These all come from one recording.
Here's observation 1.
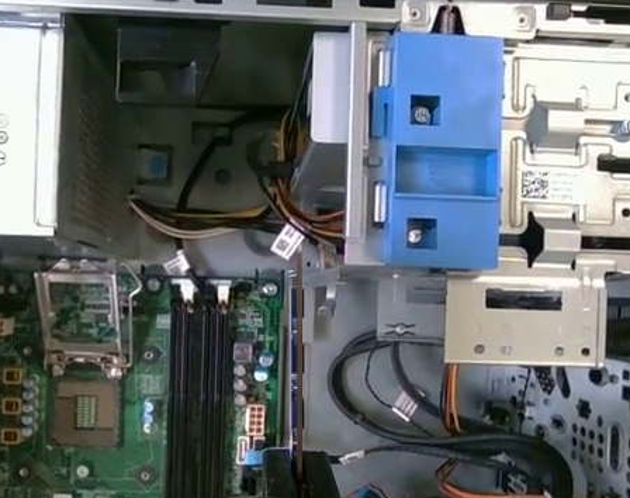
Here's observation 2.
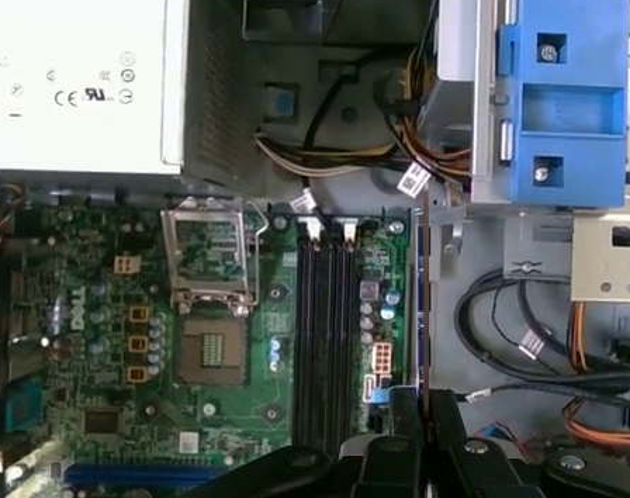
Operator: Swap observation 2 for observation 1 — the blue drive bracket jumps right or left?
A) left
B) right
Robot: A) left
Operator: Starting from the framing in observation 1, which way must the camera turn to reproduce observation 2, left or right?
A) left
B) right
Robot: A) left
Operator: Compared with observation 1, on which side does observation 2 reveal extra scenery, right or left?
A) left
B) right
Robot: A) left
